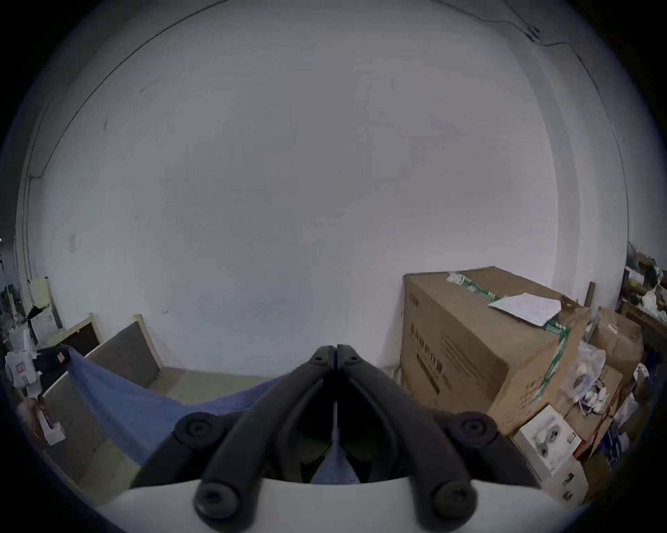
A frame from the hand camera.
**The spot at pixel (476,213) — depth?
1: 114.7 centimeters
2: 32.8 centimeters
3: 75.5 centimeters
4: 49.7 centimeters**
3

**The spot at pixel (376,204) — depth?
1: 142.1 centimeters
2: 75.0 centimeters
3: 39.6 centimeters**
2

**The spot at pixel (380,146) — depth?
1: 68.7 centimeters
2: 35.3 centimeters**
1

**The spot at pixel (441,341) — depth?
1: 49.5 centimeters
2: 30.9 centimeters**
1

